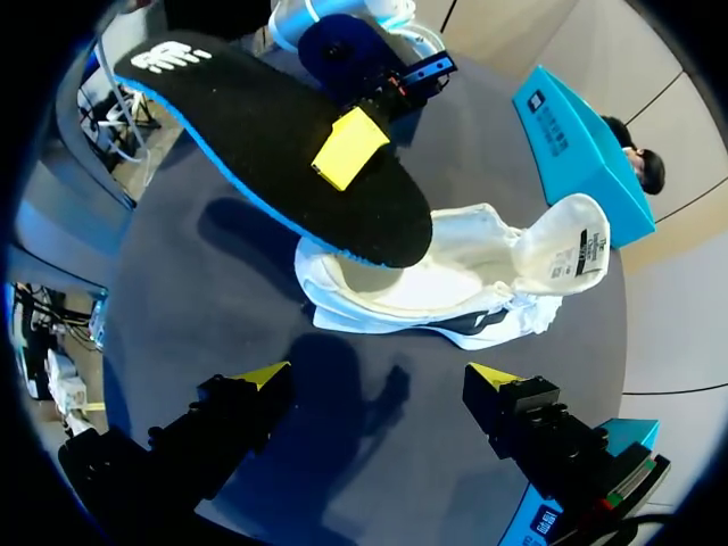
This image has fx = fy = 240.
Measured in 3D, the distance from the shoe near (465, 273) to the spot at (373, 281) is 9.4 centimetres.
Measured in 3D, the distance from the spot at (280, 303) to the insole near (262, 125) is 17.2 centimetres.
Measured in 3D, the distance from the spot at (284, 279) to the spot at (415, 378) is 16.3 centimetres.
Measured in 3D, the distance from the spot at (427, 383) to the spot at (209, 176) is 36.0 centimetres.
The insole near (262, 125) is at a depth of 7.7 centimetres.
